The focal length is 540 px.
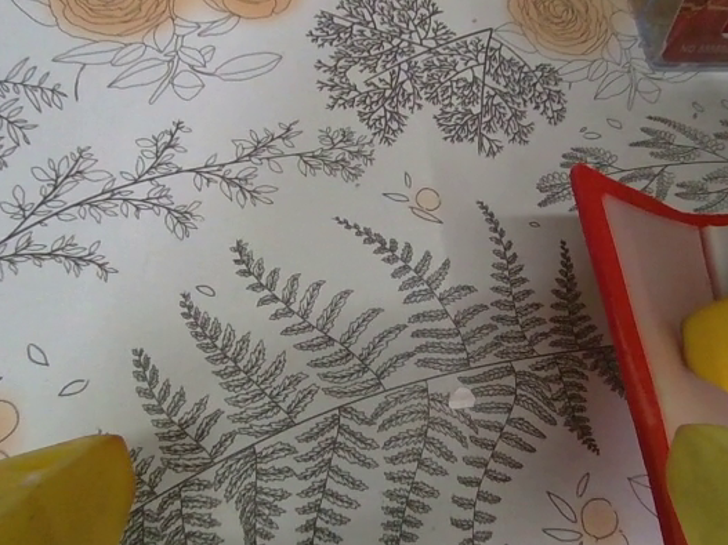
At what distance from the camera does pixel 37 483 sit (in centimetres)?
7.6

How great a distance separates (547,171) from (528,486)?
94 mm

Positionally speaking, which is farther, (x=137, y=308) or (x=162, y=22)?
(x=162, y=22)

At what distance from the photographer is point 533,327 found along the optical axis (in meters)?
0.15

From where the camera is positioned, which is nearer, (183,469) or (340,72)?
(183,469)

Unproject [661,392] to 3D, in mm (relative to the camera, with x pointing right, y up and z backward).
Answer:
(64, -26, -113)

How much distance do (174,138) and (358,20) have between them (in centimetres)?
7.0

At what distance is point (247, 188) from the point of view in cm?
15.4

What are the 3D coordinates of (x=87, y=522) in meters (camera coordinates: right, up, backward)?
(-0.043, -0.039, -0.085)

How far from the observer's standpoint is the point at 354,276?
0.496 ft

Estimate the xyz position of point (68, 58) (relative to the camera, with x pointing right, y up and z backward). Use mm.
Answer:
(-86, 62, -157)

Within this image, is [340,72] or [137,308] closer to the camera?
[137,308]

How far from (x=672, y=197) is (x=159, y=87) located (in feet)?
0.54

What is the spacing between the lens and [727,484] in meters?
0.08

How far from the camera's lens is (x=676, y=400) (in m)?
0.12

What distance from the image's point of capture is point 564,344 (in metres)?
0.15

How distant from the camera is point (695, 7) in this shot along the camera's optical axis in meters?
0.17

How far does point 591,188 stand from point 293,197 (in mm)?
80

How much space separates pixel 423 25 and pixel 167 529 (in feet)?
0.54

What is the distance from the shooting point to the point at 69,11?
161 millimetres

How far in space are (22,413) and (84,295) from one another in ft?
0.10
